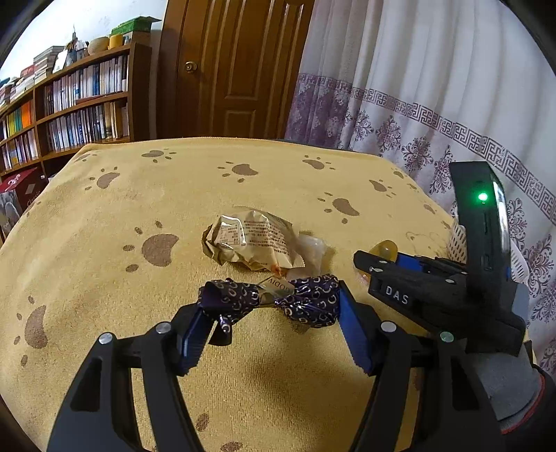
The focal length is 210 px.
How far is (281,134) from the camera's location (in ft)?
4.068

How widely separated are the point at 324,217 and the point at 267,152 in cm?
20.2

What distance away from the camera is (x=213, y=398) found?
10.5cm

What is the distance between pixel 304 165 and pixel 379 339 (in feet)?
1.174

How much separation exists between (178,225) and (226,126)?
113.7cm

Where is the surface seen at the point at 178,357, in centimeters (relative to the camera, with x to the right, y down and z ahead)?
(-3.6, 4.7, 6.2)

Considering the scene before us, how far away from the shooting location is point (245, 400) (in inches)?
4.29

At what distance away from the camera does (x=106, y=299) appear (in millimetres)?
133

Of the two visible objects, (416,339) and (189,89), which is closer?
(416,339)

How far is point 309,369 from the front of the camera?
0.133 m

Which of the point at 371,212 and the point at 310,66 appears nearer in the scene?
the point at 371,212

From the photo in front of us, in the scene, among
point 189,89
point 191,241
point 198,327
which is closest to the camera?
point 198,327

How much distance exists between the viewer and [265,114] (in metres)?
1.155

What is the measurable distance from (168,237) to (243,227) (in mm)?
90

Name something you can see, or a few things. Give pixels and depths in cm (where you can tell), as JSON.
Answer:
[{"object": "dark blue twist-wrapped candy", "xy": [313, 306], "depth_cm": 10.0}, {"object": "bookshelf", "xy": [79, 104]}, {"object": "jelly cup", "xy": [384, 248], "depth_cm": 19.1}]

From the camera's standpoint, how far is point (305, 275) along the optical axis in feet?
0.583

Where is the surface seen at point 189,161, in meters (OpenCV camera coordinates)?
(-0.148, -0.116, 0.329)

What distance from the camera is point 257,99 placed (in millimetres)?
1086
